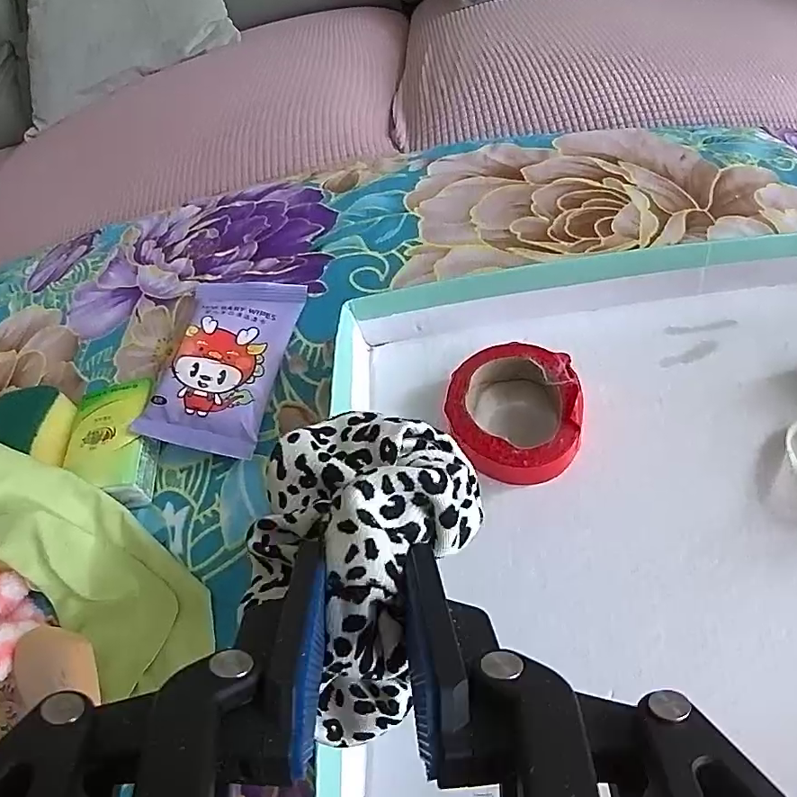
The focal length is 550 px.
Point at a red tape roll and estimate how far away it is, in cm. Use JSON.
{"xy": [495, 459], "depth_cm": 19.2}
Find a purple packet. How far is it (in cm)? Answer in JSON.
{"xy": [210, 393], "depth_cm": 24.4}
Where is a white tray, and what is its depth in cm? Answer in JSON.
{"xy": [630, 551], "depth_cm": 17.2}
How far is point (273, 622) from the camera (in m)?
0.090
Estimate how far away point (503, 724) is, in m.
0.069
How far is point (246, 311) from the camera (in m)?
0.272
